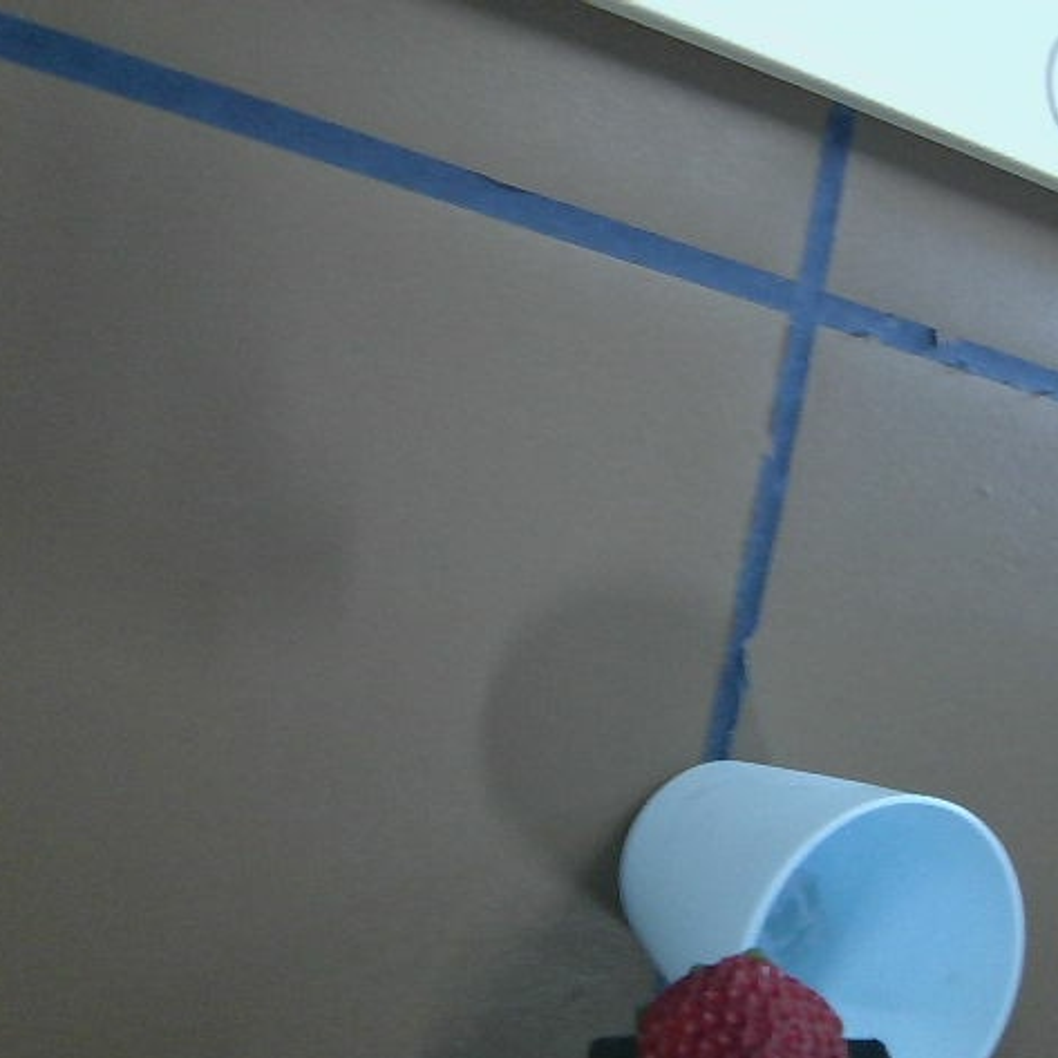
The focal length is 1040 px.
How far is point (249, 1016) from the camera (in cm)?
24.6
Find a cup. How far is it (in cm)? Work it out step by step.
Pixel: (880, 893)
Endpoints: (633, 822), (1021, 973)
Size in pixels = sqrt((1021 - 633)^2 + (973 - 822)^2) = 416 px
Physical size ≈ 10.2 cm
Depth = focal length * physical size / size in pixels = 1040 * 10.2 / 416 = 25.5 cm
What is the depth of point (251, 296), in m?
0.241
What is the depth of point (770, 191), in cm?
29.9
